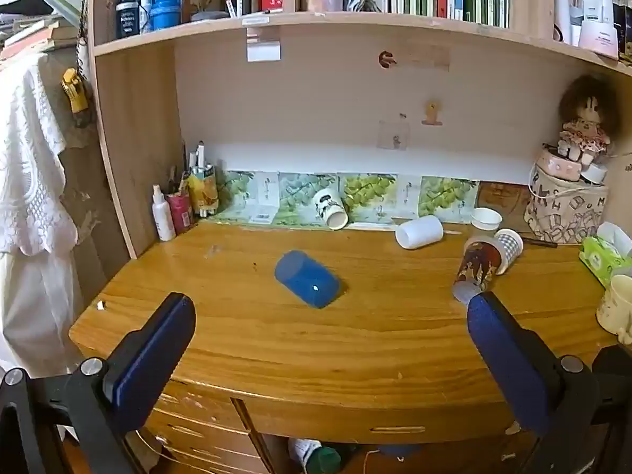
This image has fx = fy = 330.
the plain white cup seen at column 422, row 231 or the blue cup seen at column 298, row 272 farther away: the plain white cup
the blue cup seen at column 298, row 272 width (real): 6.9 cm
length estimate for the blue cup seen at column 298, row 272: 11.7 cm
